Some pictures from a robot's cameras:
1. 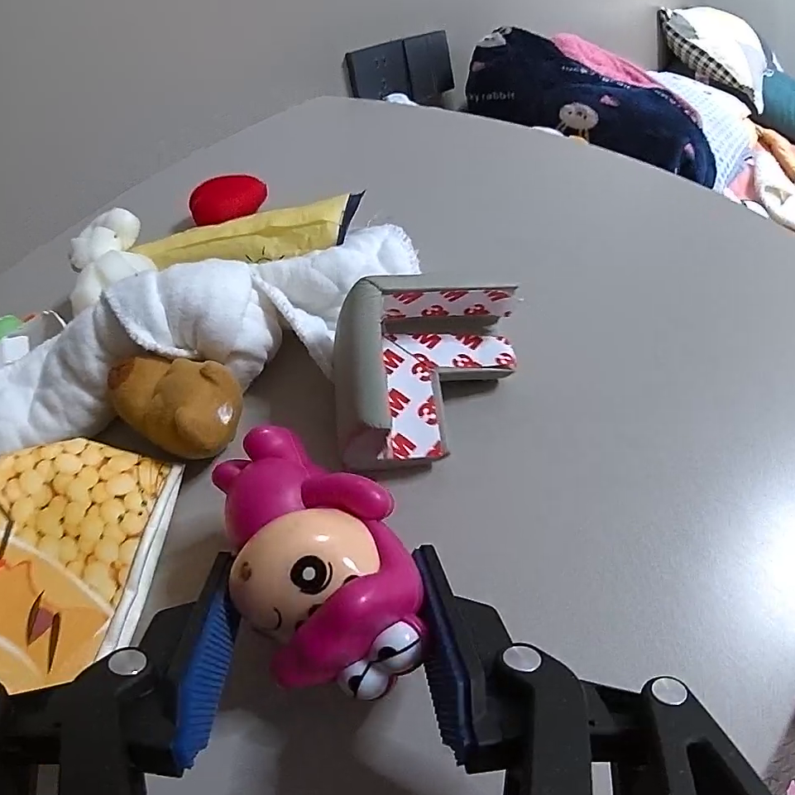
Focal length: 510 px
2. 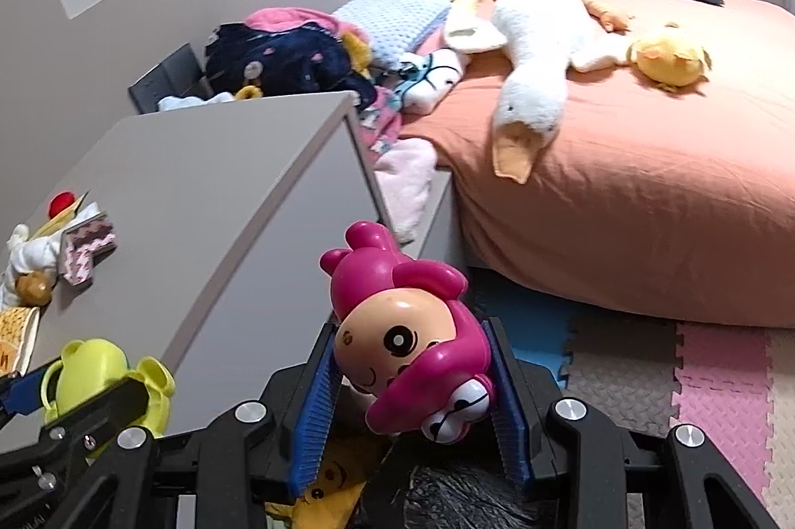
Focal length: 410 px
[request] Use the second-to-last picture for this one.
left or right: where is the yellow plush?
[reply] left
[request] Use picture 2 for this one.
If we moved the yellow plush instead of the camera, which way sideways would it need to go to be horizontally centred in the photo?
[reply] left
